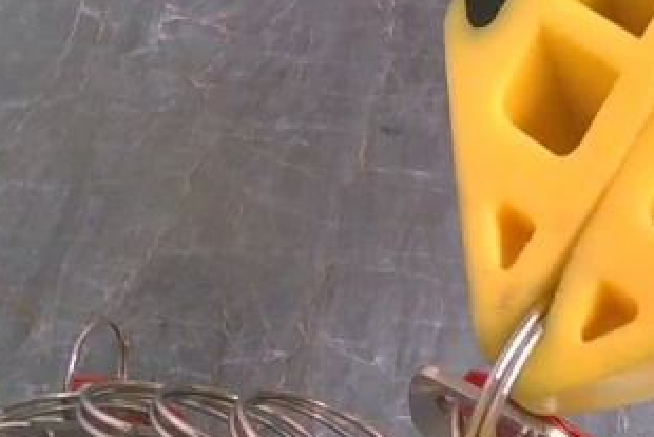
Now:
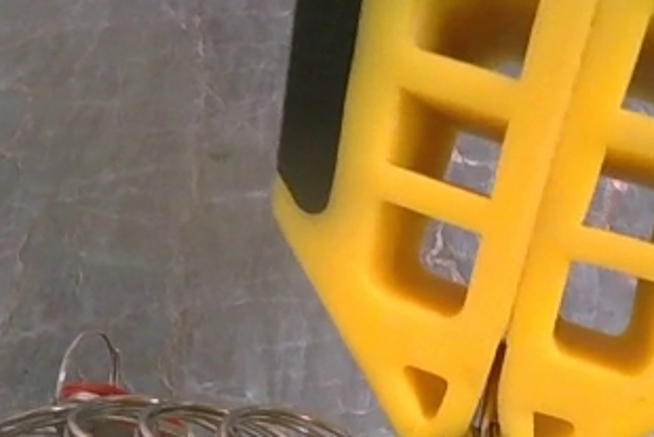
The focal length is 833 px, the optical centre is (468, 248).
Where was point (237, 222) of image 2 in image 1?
[395, 195]
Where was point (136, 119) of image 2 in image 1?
[319, 79]
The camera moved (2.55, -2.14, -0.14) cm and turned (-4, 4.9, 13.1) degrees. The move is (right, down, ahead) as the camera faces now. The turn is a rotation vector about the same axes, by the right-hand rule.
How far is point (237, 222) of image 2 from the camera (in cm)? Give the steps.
In image 1: (395, 195)
Lens distortion: small
Without the rotation = (395, 195) rotated by (4, -4.9, -13.1) degrees = (305, 162)
Parallax in x = 305 - 237 = 68 px
Pixels from centre = 305 - 468 = -163 px
Depth = (focal length * move right - pixels from centre * move ahead) / parallax = (833 * 2.55 - (-163) * (-0.14)) / 68 = (2124.15 - 22.82) / 68 = 2101.33 / 68 = 30.9 cm
